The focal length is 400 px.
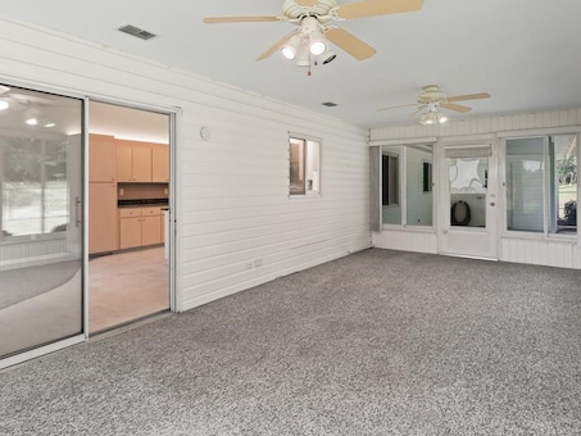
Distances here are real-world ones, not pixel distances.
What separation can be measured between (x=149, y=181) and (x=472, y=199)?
21.4 feet

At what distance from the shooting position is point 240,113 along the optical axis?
16.2 feet

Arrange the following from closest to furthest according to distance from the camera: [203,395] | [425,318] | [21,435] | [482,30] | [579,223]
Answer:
[21,435], [203,395], [482,30], [425,318], [579,223]

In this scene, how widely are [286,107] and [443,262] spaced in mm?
3809

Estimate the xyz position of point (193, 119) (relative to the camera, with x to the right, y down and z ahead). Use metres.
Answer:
(-1.08, -1.09, 4.29)

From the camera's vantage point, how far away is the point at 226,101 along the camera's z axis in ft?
15.5

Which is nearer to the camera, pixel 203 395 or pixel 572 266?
pixel 203 395

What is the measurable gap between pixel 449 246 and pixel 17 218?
6.93 m

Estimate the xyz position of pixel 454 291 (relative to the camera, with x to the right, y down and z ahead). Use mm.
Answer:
(2051, 903, 5104)

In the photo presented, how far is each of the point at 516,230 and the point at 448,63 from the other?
4296mm

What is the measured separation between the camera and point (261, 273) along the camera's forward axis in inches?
215

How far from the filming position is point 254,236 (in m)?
5.32

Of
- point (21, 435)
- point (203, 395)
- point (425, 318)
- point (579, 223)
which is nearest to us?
point (21, 435)

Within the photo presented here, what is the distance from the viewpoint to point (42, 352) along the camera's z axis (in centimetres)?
322

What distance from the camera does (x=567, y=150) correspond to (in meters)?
6.64

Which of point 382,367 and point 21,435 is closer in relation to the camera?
point 21,435

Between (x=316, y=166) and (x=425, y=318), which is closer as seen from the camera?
(x=425, y=318)

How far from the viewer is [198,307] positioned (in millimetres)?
4462

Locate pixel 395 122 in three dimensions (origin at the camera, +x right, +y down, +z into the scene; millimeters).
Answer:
(2031, -1866, 7585)

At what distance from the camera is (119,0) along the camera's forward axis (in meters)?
2.59

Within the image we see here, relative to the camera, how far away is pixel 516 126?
22.3 ft

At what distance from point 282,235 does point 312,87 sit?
7.10 ft

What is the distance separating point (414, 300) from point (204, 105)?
330cm
